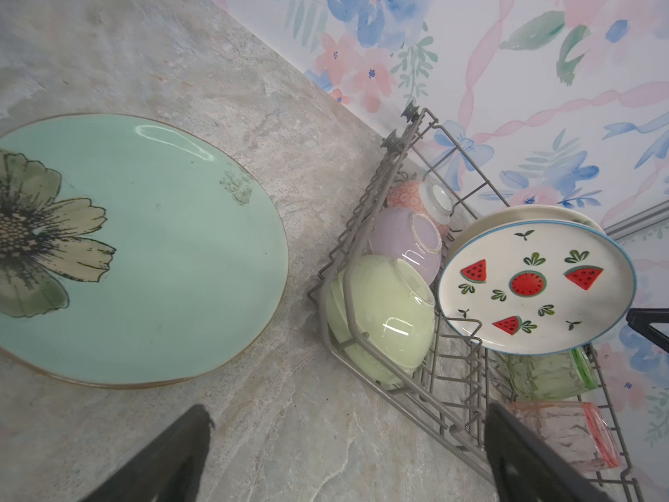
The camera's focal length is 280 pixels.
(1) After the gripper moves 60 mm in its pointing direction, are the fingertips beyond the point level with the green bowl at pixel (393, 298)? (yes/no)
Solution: No
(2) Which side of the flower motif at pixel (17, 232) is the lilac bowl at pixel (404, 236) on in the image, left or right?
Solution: right
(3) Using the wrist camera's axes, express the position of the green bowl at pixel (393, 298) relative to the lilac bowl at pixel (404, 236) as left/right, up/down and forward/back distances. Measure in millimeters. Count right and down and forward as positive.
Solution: (-27, 52, -86)
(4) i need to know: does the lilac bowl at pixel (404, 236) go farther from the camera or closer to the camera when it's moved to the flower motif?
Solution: closer
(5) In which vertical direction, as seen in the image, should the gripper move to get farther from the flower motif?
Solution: down
